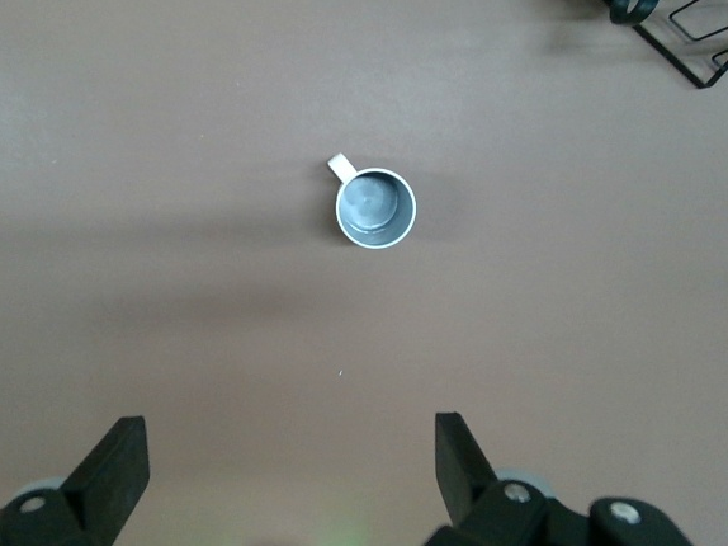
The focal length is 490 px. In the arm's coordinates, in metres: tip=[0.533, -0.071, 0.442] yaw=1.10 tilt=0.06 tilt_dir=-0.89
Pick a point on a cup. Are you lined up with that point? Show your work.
Cup: pixel (376, 206)
Spot straight below the gripper: (322, 229)
Offset right in the picture ~ 0.066 m
Offset up in the picture ~ 0.030 m
Picture right, in the arm's axes = (cos(yaw), sin(yaw)) = (cos(1.10), sin(1.10)) = (0.454, 0.891)
Picture up, in the arm's axes = (-sin(yaw), cos(yaw)) = (-0.891, 0.454)
Move = offset right * picture right + offset up * picture up = 0.066 * (0.454, 0.891) + 0.030 * (-0.891, 0.454) = (0.003, 0.072) m
Target = tip + move = (0.533, -0.071) + (0.003, 0.072) = (0.536, 0.001) m
Length of the move = sqrt(0.003**2 + 0.072**2) = 0.072 m
Lined up (within 0.02 m)? 0.072 >= 0.02, so no
